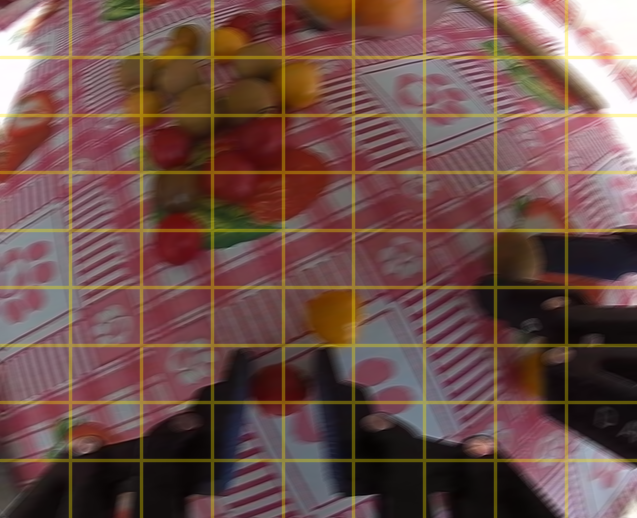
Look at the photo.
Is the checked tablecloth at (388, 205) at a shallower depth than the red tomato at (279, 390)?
No.

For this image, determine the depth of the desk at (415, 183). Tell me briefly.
0.154 m.

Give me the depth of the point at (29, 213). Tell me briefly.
Close to 0.137 m.

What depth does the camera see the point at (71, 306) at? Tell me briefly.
0.124 m from the camera.

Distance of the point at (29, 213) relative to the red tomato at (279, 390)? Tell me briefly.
Somewhere around 0.168 m.

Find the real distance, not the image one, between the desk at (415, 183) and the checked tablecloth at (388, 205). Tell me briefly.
approx 0.020 m

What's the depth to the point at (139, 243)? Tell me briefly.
Looks like 0.136 m.

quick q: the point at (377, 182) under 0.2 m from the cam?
Yes.

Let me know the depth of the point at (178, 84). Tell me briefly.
0.151 m, roughly.

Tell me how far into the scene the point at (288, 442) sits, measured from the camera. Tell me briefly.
Around 0.115 m.

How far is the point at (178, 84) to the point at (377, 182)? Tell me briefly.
About 0.116 m apart.

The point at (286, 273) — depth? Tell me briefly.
0.137 m from the camera.

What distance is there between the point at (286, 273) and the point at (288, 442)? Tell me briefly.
My estimate is 0.068 m.

